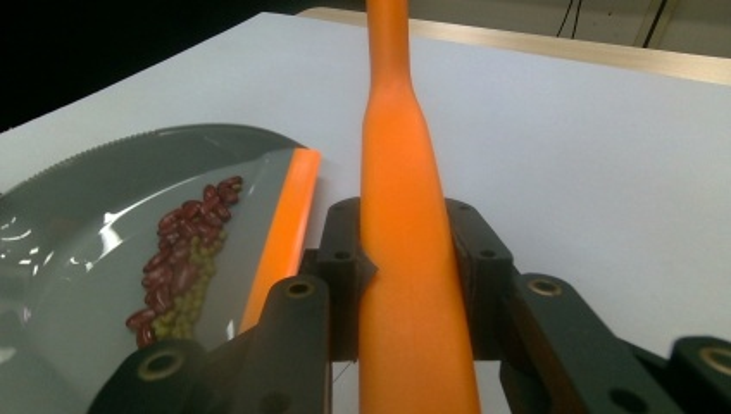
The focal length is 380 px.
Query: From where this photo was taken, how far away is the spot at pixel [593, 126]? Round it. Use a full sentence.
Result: Relative to the camera, the spot at pixel [593, 126] sits at a depth of 26 centimetres.
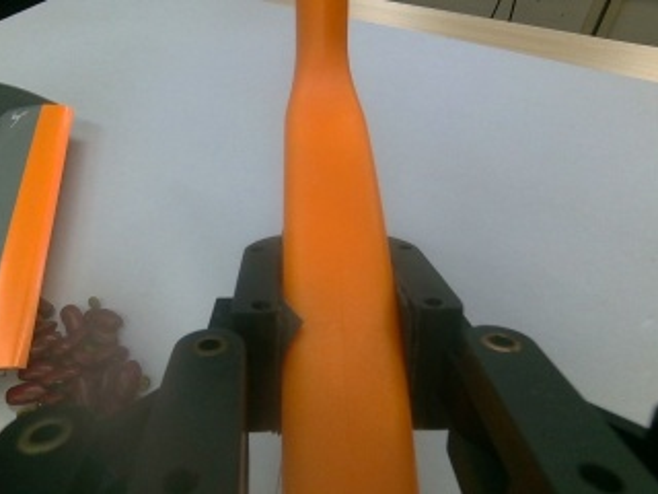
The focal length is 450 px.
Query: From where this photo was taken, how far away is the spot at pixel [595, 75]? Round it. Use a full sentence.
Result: Relative to the camera, the spot at pixel [595, 75] sits at a depth of 31 centimetres.
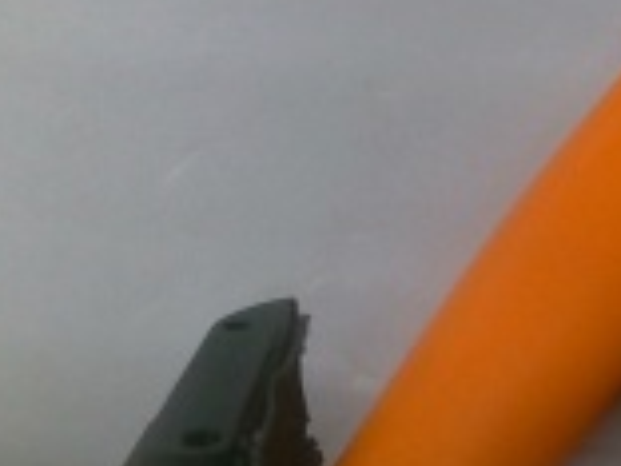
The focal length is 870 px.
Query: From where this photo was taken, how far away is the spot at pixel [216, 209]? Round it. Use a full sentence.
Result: Relative to the camera, the spot at pixel [216, 209] sits at a depth of 13 centimetres.
